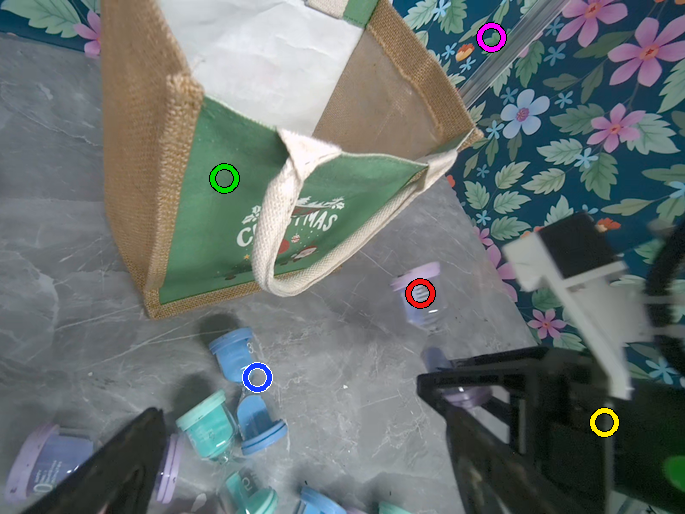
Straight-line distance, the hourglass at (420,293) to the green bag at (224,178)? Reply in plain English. Best guess: 16.0cm.
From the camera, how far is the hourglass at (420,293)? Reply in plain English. About 22.9cm.
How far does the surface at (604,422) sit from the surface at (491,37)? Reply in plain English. Looks like 71.9cm.
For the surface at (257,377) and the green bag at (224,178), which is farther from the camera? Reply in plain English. That's the surface at (257,377).
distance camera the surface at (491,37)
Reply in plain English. The depth is 63.6cm.
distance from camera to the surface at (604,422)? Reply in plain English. It's about 15.1cm away.
